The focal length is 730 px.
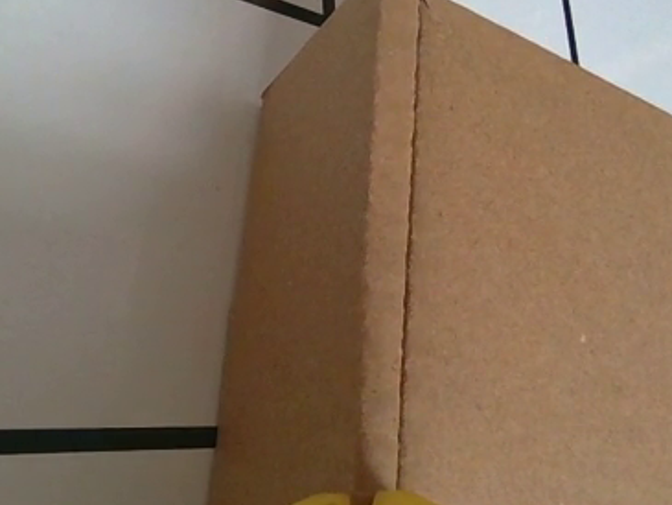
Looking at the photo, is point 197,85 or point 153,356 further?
point 197,85

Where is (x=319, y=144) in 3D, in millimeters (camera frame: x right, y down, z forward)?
(-3, -19, 130)

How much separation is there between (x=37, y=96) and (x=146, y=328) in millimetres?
48

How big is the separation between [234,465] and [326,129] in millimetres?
61

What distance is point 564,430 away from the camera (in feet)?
0.380

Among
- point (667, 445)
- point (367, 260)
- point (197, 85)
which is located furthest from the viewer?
point (197, 85)

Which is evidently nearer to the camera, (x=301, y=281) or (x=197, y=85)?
(x=301, y=281)

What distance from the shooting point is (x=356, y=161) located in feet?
0.380

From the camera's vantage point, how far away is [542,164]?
0.427ft

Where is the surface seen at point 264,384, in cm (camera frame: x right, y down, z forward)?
(-1.2, 2.2, 12.4)

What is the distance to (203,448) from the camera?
0.446ft

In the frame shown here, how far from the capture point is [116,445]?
127mm

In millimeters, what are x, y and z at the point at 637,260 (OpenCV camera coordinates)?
(57, 2, 137)

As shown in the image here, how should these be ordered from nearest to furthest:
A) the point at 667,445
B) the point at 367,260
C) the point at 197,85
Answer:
1. the point at 367,260
2. the point at 667,445
3. the point at 197,85

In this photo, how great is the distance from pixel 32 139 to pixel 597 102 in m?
0.108

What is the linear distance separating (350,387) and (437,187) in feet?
0.117

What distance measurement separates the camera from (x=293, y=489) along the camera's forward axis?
0.350 feet

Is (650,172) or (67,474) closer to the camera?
(67,474)

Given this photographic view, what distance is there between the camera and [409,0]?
12.5cm

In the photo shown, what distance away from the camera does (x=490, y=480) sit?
0.347 ft

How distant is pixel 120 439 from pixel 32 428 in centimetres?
1.5

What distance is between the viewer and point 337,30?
0.444 feet

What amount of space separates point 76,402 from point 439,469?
0.210 feet
